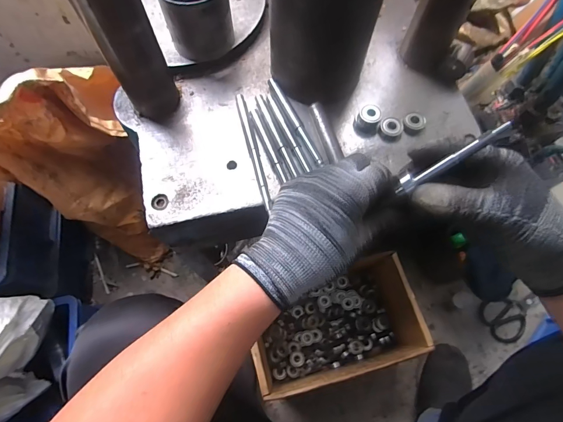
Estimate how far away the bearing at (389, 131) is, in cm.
46.9
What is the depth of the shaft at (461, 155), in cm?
28.8
